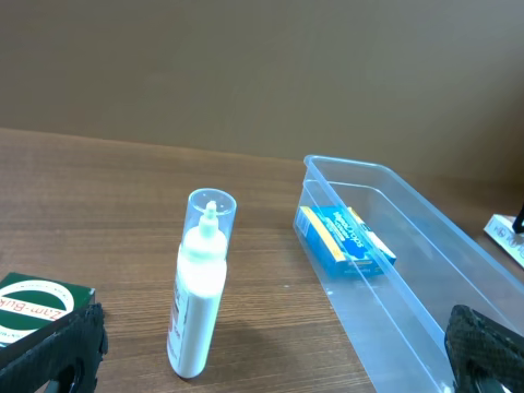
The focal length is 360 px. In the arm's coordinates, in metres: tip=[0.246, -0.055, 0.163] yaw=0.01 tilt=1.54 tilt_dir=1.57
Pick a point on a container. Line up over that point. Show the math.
Container: pixel (392, 306)
Where the gripper would land: below the image
Error right in the image ≈ 0.117 m
Error up in the image ≈ 0.132 m
Image right, in the arm's axes = (cos(yaw), sin(yaw)) = (cos(0.01), sin(0.01)) = (1.000, 0.010)
Image up, in the arm's axes = (-sin(yaw), cos(yaw)) = (-0.010, 1.000)
Move = error right × image right + error up × image up = 0.117 × (1.000, 0.010) + 0.132 × (-0.010, 1.000) = (0.116, 0.133) m
Target = tip + move = (0.246, -0.055) + (0.116, 0.133) = (0.362, 0.078) m
Length of the move = √(0.116² + 0.133²) = 0.176 m
Lined up to begin with (within 0.02 m)? 0.176 ≥ 0.02, so no
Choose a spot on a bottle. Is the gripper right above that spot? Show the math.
Bottle: pixel (201, 271)
Where the gripper would land: below the image
Error right in the image ≈ -0.028 m
Error up in the image ≈ 0.099 m
Image right, in the arm's axes = (cos(yaw), sin(yaw)) = (cos(0.01), sin(0.01)) = (1.000, 0.010)
Image up, in the arm's axes = (-sin(yaw), cos(yaw)) = (-0.010, 1.000)
Move = error right × image right + error up × image up = -0.028 × (1.000, 0.010) + 0.099 × (-0.010, 1.000) = (-0.029, 0.099) m
Target = tip + move = (0.246, -0.055) + (-0.029, 0.099) = (0.217, 0.044) m
Length of the move = √((-0.029)² + 0.099²) = 0.103 m
Lined up (within 0.02 m)? 0.103 ≥ 0.02, so no
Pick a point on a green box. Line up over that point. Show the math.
Green box: pixel (28, 300)
Where the gripper would land: below the image
Error right in the image ≈ -0.145 m
Error up in the image ≈ 0.119 m
Image right, in the arm's axes = (cos(yaw), sin(yaw)) = (cos(0.01), sin(0.01)) = (1.000, 0.010)
Image up, in the arm's axes = (-sin(yaw), cos(yaw)) = (-0.010, 1.000)
Move = error right × image right + error up × image up = -0.145 × (1.000, 0.010) + 0.119 × (-0.010, 1.000) = (-0.146, 0.118) m
Target = tip + move = (0.246, -0.055) + (-0.146, 0.118) = (0.100, 0.063) m
Length of the move = √((-0.146)² + 0.118²) = 0.188 m
Lined up to begin with (within 0.02 m)? 0.188 ≥ 0.02, so no
